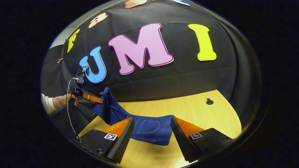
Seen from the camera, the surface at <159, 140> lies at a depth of 24.3 centimetres.
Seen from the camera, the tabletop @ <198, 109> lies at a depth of 36.3 centimetres.
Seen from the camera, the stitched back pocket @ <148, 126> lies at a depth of 35.2 centimetres.
